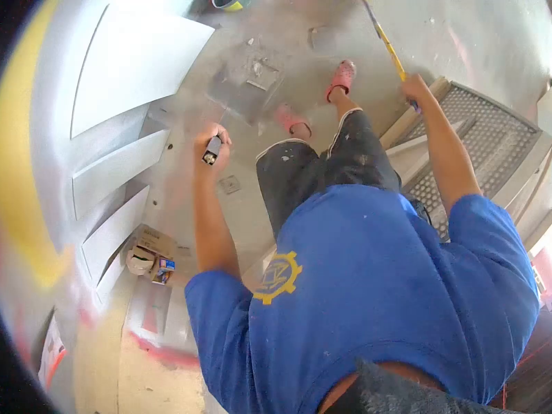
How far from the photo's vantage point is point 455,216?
0.737 ft

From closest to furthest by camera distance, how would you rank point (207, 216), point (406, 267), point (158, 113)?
point (406, 267), point (207, 216), point (158, 113)

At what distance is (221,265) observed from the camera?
416 millimetres

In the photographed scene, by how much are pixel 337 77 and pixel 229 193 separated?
3.273ft

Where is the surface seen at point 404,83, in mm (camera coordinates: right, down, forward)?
(319, -319, 402)

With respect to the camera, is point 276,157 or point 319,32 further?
point 319,32

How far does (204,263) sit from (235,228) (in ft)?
3.85

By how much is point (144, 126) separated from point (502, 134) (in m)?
1.98

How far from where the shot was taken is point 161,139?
1107 millimetres

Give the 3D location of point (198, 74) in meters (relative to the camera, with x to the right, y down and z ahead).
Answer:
(-0.433, -0.681, 0.911)

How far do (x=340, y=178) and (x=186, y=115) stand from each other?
3.190 ft

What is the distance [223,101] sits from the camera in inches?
38.67

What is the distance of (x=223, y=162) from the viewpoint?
0.38 metres

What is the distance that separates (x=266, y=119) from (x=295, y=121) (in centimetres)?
16.2

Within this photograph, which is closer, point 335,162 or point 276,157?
point 335,162

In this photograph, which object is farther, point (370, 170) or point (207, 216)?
point (370, 170)

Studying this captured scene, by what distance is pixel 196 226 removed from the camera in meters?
0.40

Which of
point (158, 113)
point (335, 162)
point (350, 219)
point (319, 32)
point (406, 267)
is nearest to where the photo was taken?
point (406, 267)

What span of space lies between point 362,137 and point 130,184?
1440 mm

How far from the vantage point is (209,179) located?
37.5 cm

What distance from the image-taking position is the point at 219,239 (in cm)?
40.6

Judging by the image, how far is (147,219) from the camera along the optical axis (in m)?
1.58

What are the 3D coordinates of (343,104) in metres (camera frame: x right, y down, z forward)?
(0.281, -0.445, 0.807)
